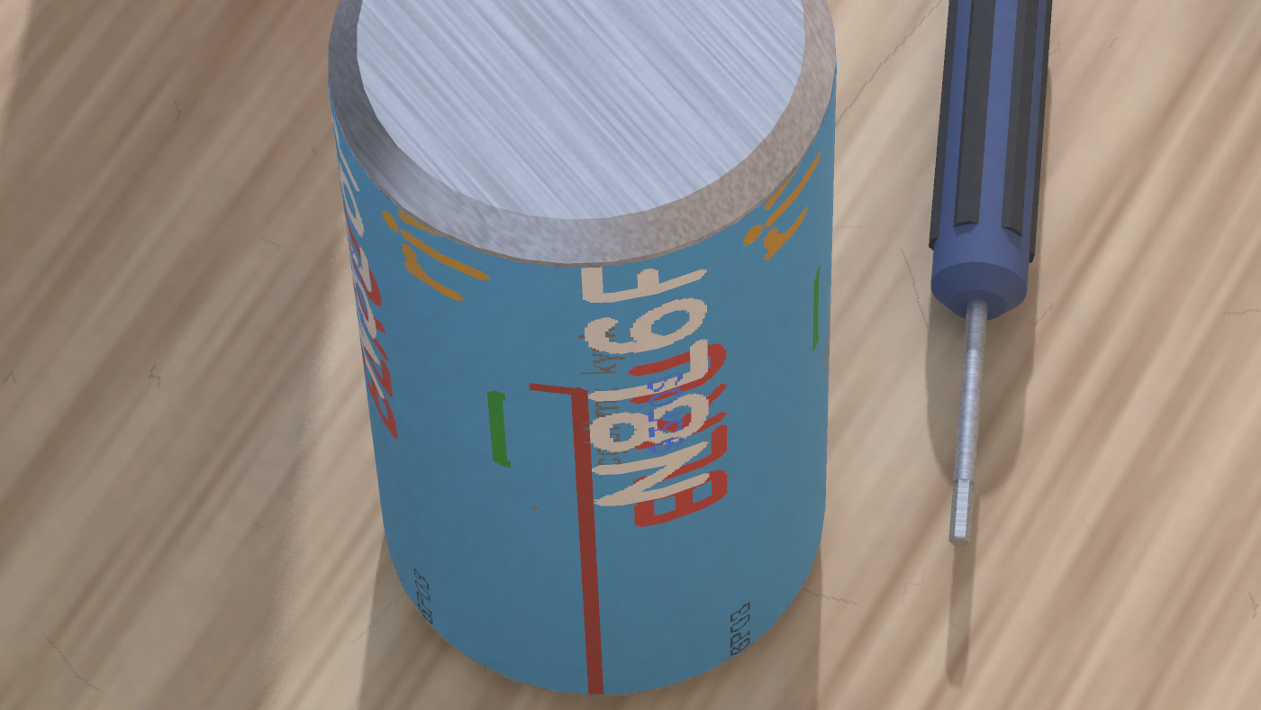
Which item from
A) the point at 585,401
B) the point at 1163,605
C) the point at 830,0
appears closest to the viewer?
the point at 585,401

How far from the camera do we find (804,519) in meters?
0.701

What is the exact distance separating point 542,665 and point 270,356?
0.076 m

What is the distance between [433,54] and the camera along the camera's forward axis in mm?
625

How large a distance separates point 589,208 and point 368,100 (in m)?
0.033

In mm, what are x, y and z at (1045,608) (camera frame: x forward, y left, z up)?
(719, -61, -38)

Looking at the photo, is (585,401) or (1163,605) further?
(1163,605)

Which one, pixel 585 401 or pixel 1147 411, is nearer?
pixel 585 401

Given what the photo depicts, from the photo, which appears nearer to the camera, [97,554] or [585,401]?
[585,401]

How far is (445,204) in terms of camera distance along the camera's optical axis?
0.614m

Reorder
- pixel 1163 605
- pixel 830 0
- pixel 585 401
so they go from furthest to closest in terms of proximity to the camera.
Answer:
1. pixel 830 0
2. pixel 1163 605
3. pixel 585 401

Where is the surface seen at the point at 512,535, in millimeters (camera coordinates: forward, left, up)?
(673, 16, -25)

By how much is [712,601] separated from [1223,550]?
0.083m

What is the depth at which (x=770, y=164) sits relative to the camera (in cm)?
61.7

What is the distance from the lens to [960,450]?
28.47 inches

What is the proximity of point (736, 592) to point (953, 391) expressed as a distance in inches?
2.49

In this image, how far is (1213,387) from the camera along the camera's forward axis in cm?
73.9

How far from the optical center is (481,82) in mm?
622

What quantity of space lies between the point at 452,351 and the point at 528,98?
1.51 inches

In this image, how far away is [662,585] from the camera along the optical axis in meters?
0.683

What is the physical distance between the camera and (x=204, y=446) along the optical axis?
737mm

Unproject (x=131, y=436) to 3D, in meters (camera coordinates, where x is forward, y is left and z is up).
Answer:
(0.738, 0.076, -0.012)

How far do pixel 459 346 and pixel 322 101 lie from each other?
5.64 inches
